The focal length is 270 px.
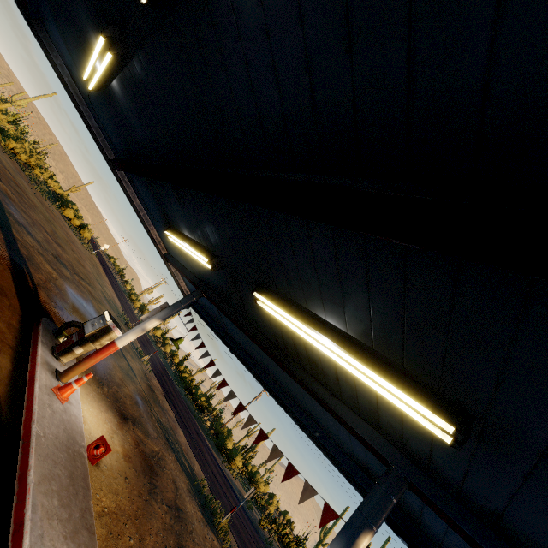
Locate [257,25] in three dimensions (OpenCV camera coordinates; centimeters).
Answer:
(-11, -167, 184)

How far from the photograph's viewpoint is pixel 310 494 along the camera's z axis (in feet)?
17.5

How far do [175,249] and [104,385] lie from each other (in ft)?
17.7

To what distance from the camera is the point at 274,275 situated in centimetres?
380

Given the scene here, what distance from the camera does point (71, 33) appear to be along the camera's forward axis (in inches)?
212

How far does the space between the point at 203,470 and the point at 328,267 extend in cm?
1638

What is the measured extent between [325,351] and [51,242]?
21.0 metres

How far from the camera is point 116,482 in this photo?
6328 millimetres

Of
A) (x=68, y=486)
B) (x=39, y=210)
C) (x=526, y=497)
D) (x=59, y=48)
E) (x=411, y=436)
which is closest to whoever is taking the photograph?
(x=526, y=497)

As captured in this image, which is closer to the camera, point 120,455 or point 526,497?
point 526,497

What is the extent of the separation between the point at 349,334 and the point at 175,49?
3.48m

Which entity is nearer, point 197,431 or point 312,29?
point 312,29

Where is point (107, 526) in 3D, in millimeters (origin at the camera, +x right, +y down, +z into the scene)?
(-3132, 4742, 5152)

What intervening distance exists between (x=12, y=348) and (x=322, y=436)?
706 centimetres

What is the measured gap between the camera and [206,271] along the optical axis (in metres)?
7.03

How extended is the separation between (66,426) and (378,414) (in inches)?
239

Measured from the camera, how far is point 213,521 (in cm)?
1028

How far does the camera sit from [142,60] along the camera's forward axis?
3506 mm

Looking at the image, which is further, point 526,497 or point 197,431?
point 197,431

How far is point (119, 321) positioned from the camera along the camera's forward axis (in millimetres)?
22516

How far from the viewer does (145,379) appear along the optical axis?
16609mm

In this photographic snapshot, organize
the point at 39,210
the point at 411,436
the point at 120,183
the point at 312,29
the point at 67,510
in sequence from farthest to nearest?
the point at 39,210 → the point at 120,183 → the point at 67,510 → the point at 411,436 → the point at 312,29

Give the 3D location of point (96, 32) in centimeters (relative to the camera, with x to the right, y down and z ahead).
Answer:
(-278, -377, 429)
